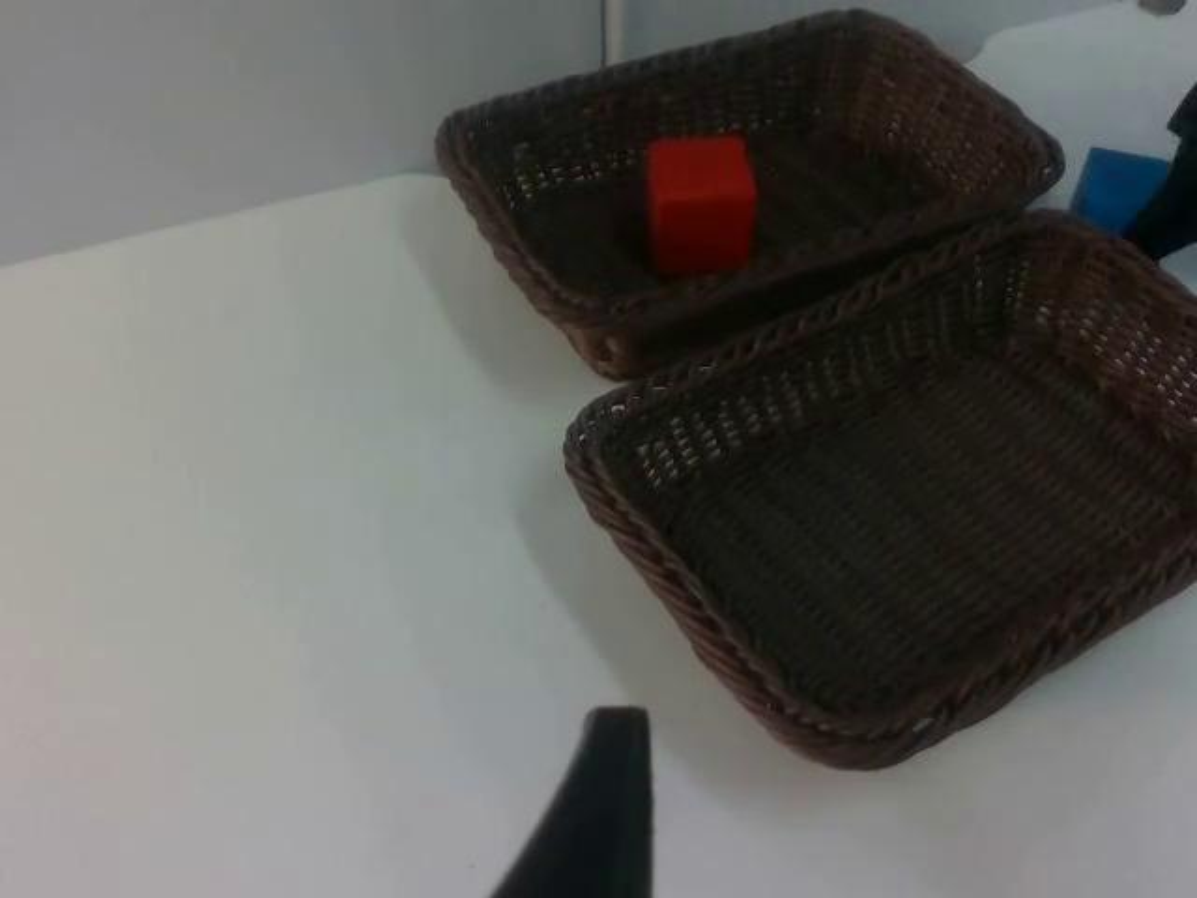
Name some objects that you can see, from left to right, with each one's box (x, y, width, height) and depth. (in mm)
- brown wicker basket: [438, 11, 626, 367], 679 mm
- brown wicker basket: [565, 213, 632, 556], 507 mm
- red cube: [647, 137, 110, 138], 570 mm

